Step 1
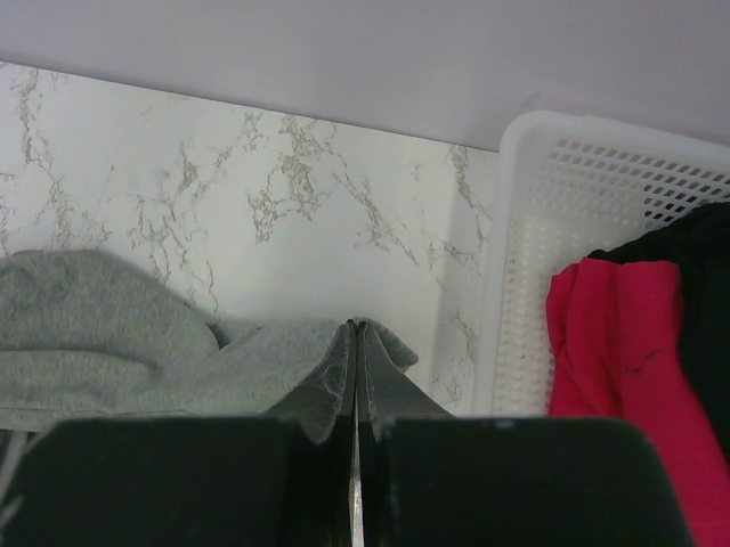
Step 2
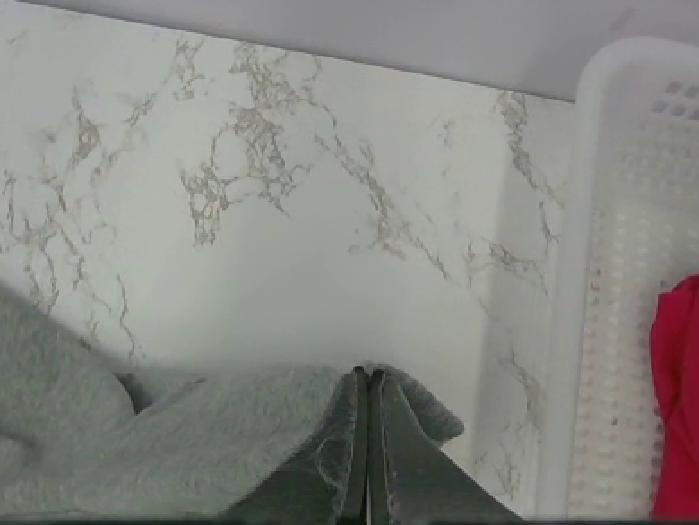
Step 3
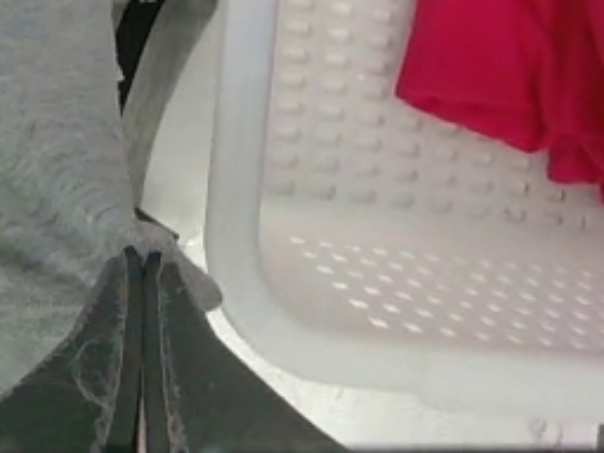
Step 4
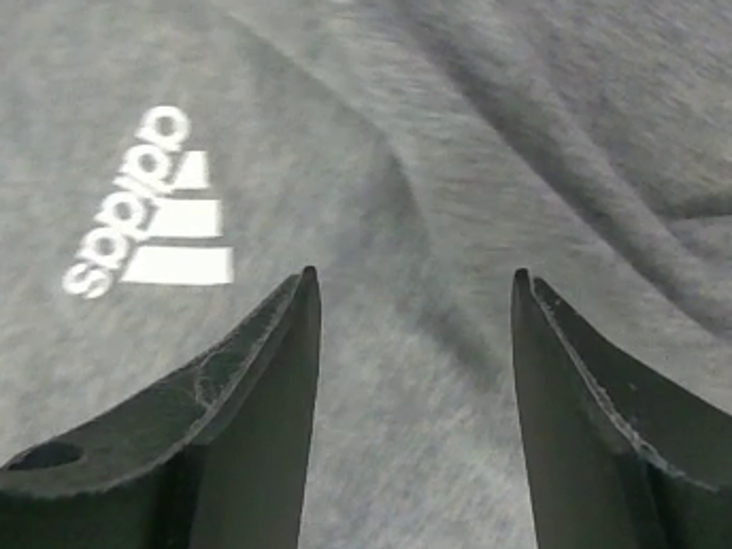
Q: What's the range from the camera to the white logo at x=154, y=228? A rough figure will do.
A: 21 centimetres.
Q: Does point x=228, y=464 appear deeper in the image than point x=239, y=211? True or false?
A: False.
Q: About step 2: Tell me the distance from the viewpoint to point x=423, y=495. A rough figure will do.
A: 8 centimetres.
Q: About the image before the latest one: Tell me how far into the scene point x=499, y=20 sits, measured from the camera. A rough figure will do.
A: 34 centimetres.
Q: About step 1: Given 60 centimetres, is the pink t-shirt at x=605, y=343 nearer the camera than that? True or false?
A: True.
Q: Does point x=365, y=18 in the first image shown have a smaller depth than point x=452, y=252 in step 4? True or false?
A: False.
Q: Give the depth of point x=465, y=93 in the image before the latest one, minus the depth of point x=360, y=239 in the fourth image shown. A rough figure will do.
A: 13 centimetres.
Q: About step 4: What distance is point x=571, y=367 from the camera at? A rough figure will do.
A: 10 centimetres.
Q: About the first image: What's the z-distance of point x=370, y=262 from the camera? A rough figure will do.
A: 41 centimetres.
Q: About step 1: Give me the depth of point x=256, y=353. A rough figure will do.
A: 36 centimetres.
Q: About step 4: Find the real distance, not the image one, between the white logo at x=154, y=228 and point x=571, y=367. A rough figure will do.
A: 14 centimetres.
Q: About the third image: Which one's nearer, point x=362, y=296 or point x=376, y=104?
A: Point x=362, y=296.
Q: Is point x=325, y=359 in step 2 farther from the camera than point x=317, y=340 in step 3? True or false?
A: True.
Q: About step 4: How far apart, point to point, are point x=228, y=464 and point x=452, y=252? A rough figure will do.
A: 11 centimetres.
